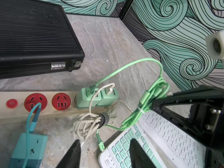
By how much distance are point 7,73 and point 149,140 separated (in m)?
0.370

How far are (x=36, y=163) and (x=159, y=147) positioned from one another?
30.1 cm

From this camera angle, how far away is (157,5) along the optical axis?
57.6cm

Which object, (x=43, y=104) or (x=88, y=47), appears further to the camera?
(x=88, y=47)

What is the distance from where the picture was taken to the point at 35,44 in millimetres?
218

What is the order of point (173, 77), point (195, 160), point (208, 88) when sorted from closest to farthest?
point (208, 88), point (195, 160), point (173, 77)

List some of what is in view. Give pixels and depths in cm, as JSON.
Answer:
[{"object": "power strip", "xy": [4, 114], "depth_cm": 16.5}]

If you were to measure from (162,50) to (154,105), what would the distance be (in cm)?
55.6

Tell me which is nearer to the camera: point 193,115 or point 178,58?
point 193,115

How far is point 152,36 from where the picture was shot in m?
0.640

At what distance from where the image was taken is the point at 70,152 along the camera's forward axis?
76mm

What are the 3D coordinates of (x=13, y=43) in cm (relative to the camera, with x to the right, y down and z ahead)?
(-19.1, -7.3, 19.4)

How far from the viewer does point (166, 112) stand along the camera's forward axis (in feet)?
0.540

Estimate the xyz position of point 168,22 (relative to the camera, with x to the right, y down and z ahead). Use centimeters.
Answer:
(29.3, -30.1, 57.2)

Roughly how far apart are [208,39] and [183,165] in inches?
13.22

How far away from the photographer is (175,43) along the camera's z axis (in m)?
0.584

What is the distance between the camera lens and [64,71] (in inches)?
11.29

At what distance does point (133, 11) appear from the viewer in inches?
26.03
